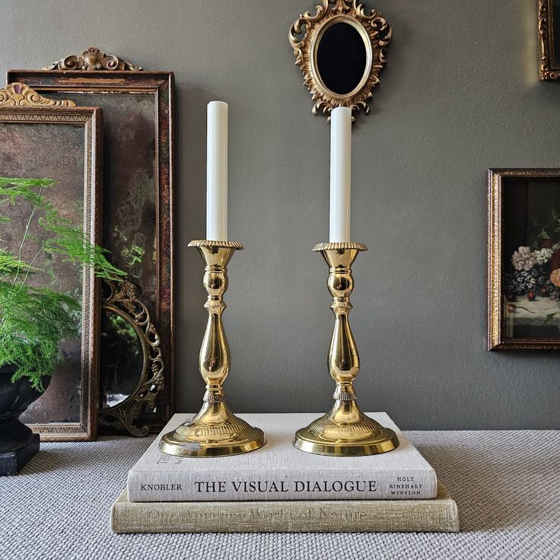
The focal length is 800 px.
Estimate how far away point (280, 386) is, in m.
0.90
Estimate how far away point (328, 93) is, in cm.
89.2
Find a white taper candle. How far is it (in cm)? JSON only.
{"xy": [217, 171], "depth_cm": 72.8}
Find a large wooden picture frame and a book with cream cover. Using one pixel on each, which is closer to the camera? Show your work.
Large wooden picture frame: pixel (132, 208), depth ≈ 89.0 cm
Book with cream cover: pixel (287, 514), depth ≈ 65.0 cm
Depths: 65.0 < 89.0
Closer: book with cream cover
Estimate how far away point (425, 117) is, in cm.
90.1
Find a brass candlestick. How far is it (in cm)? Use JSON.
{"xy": [214, 372], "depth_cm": 73.1}
